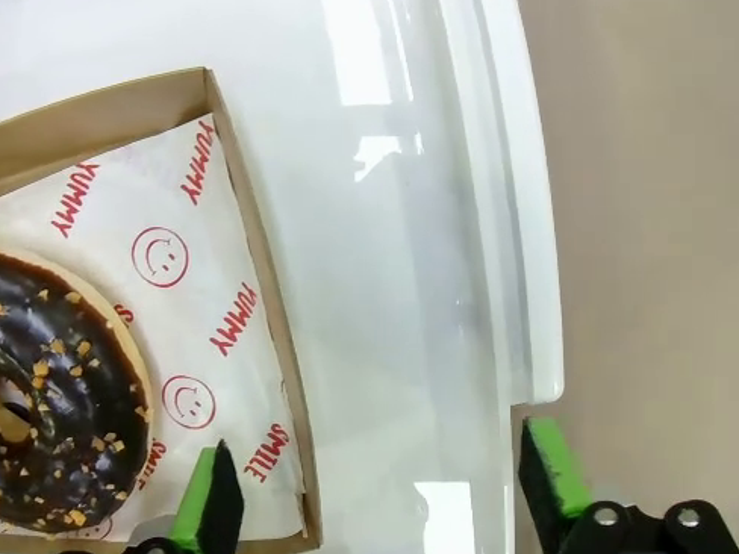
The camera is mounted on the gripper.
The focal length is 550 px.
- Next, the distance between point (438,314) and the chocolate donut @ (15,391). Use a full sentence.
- In the real scene, point (438,314) and the chocolate donut @ (15,391) are separated by 130 mm, point to point.
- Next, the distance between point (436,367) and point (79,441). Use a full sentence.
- In the real scene, point (436,367) and point (79,441) are separated by 106 mm, point to point.
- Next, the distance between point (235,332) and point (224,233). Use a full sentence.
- In the real scene, point (235,332) and point (224,233) are separated by 29 mm, point to point.
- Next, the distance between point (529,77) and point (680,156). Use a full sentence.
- In the real scene, point (529,77) and point (680,156) are separated by 73 mm, point to point.
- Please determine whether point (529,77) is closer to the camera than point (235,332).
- Yes.
